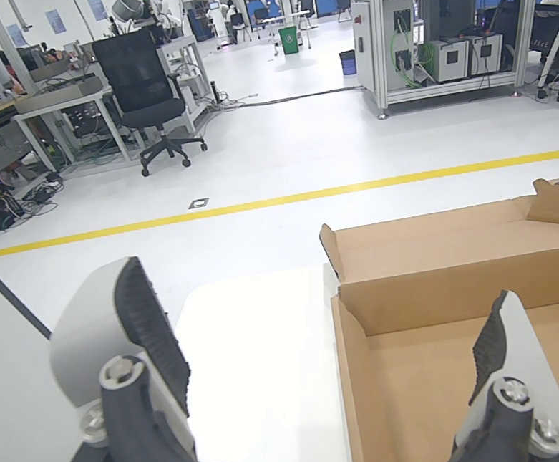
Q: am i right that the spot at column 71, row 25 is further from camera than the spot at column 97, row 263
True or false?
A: True.
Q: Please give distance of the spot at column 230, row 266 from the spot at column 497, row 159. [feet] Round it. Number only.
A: 6
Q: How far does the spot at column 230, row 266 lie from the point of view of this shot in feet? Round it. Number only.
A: 6
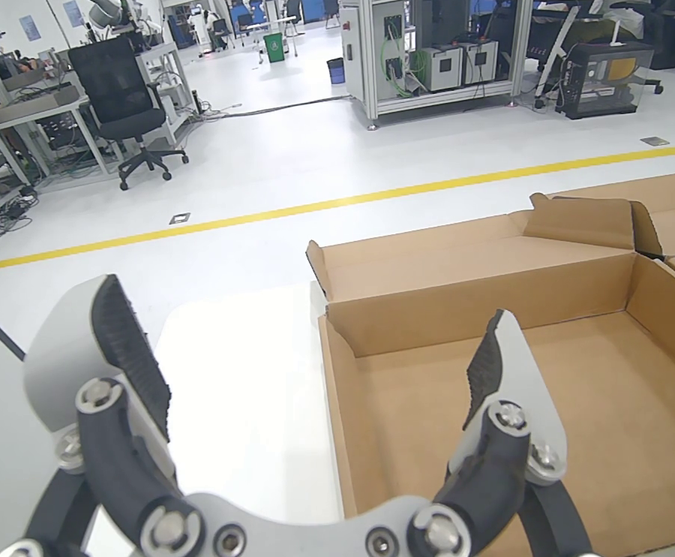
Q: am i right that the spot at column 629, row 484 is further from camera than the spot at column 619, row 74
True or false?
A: False.
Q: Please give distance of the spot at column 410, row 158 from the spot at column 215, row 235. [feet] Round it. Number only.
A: 5
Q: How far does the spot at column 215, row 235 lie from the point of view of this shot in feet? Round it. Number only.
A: 7
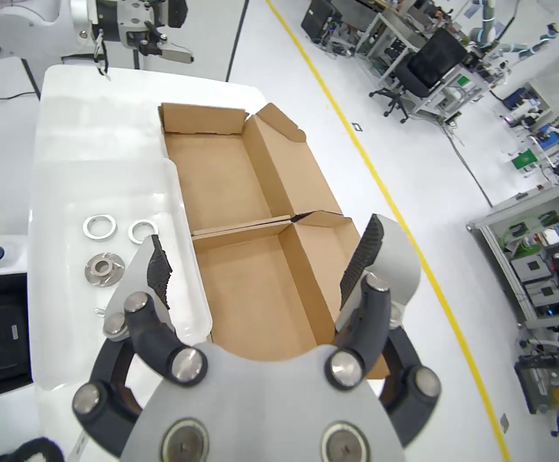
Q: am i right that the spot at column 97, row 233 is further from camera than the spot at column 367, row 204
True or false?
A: False.
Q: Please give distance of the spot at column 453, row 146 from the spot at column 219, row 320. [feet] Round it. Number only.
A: 14
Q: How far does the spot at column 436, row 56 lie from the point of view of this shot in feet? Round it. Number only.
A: 8
